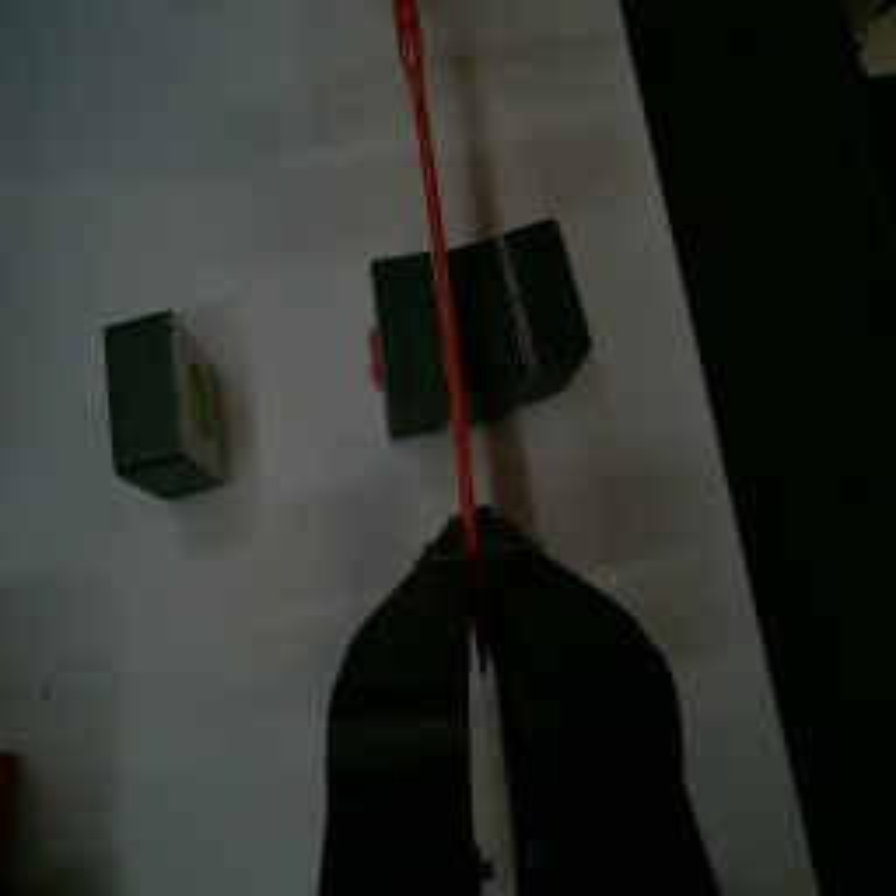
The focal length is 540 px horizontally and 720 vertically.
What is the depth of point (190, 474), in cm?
16.6
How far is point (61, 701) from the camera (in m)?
0.169
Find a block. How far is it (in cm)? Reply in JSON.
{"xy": [162, 397], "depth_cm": 15.4}
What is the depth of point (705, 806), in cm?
17.3
